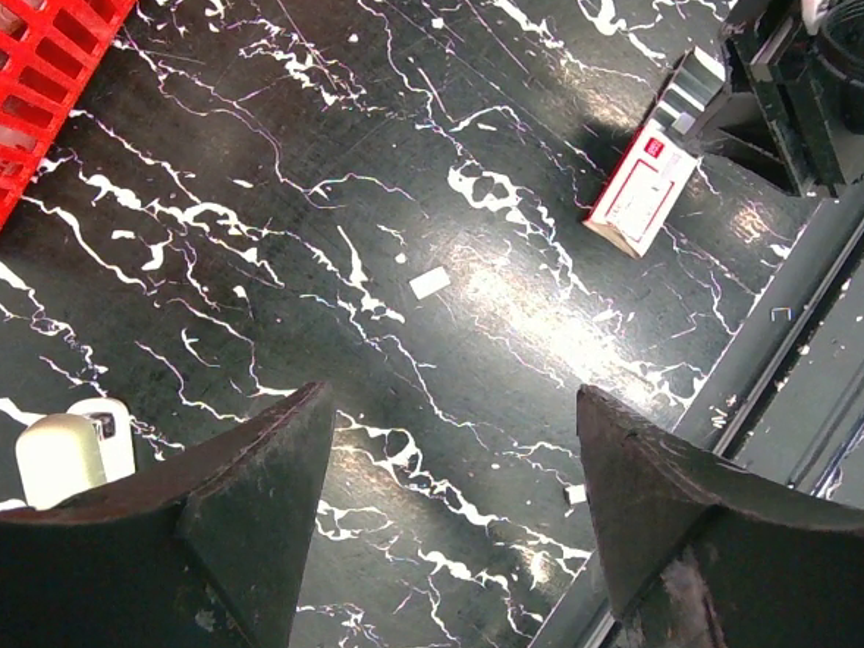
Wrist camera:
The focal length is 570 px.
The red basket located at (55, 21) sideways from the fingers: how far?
Roughly 17.6 centimeters to the left.

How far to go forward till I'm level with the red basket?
I'd say 17.7 centimeters.

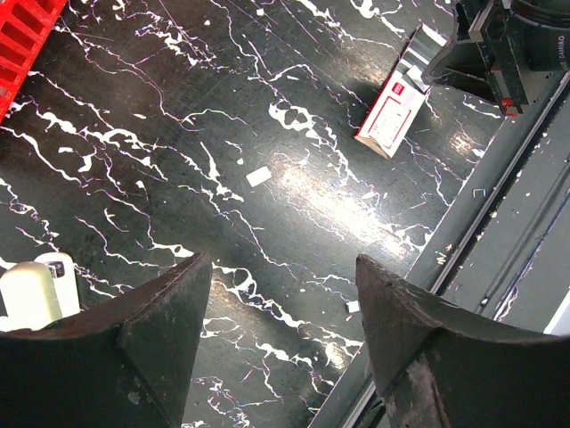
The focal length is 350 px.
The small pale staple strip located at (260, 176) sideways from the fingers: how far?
Roughly 2.3 centimeters to the left.

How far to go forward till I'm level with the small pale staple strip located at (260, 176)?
I'd say 15.4 centimeters.

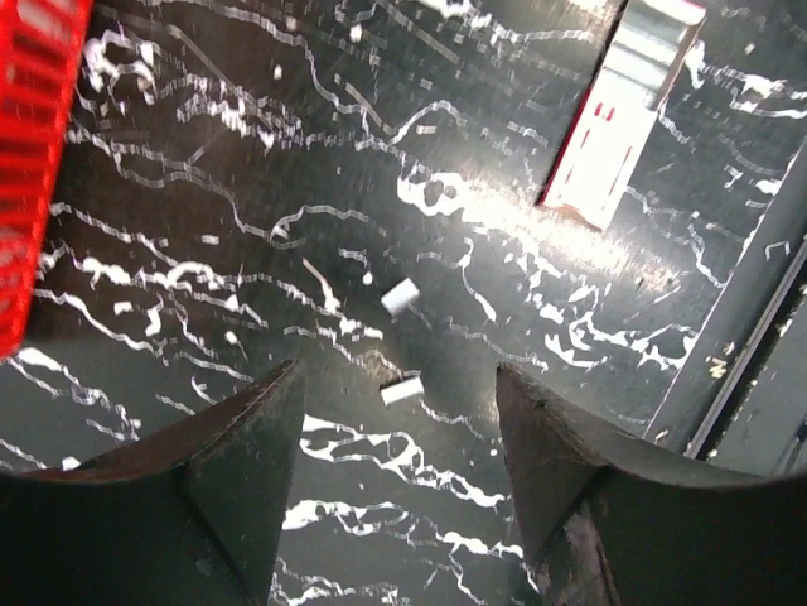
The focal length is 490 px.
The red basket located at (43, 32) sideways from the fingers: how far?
Roughly 17.3 centimeters to the left.

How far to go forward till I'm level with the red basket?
I'd say 16.9 centimeters.

